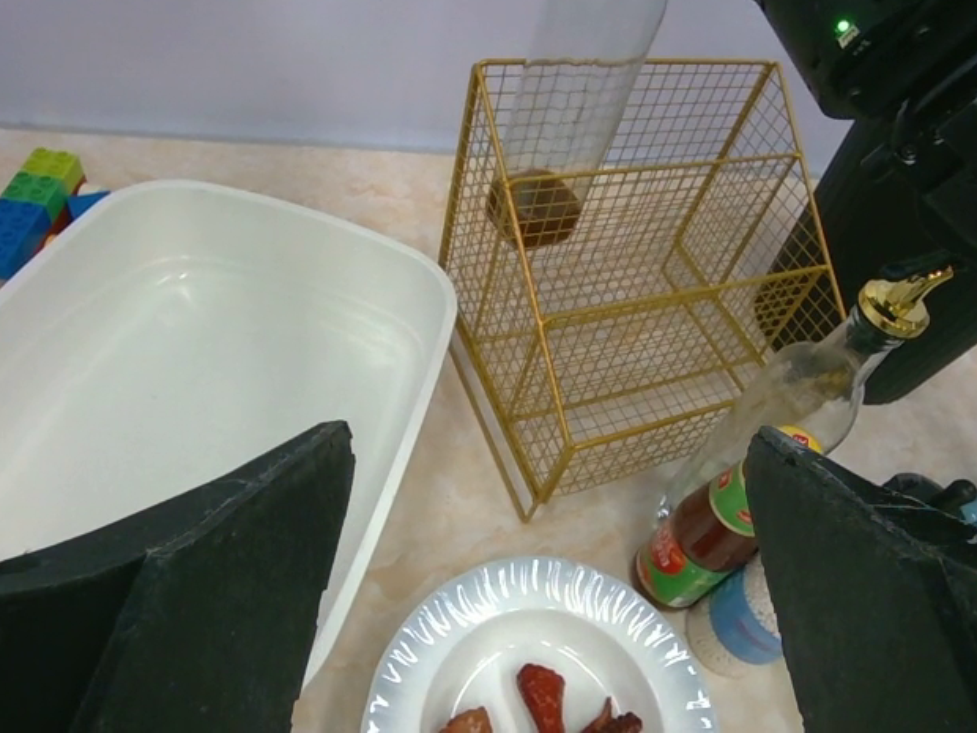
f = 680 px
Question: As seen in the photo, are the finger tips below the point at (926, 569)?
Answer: no

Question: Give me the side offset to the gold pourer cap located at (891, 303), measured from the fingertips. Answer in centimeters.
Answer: right: 17.0 centimeters

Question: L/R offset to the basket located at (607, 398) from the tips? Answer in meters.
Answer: right: 0.056 meters

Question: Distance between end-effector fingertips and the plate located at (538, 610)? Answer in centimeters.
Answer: 32.0 centimeters

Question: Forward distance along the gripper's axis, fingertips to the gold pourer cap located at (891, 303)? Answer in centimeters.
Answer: 15.1 centimeters

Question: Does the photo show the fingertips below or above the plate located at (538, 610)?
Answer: above

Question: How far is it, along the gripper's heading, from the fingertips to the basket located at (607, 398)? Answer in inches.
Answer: 10.7 inches

